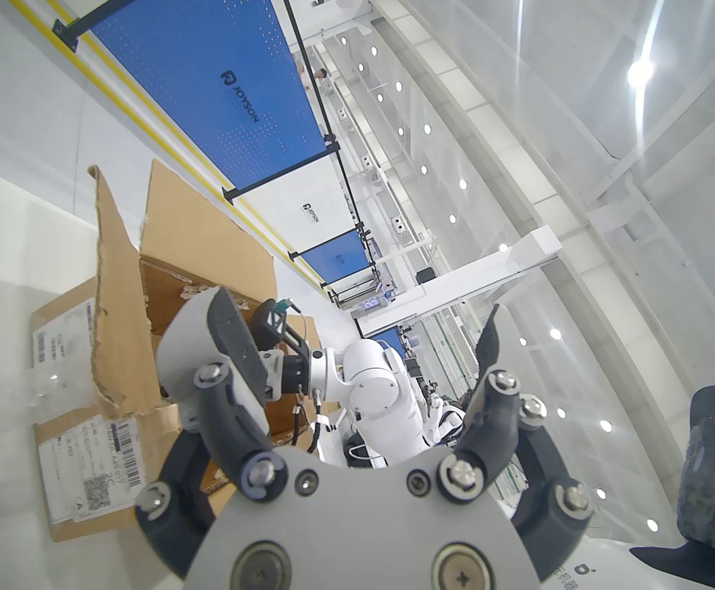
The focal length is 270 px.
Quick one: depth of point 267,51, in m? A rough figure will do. Roughly 1.58 m from the viewpoint.
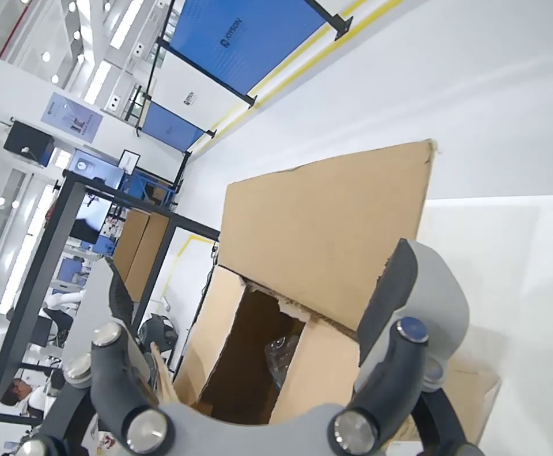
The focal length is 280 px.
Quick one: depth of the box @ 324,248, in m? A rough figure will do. Roughly 0.21 m from the viewpoint.
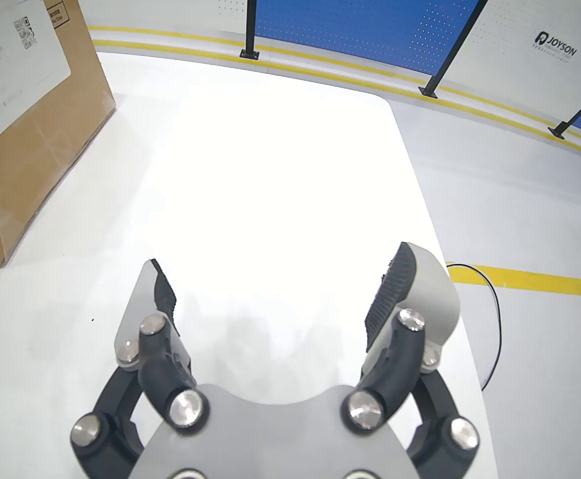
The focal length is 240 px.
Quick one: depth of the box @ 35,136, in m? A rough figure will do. Roughly 0.19 m from the viewpoint.
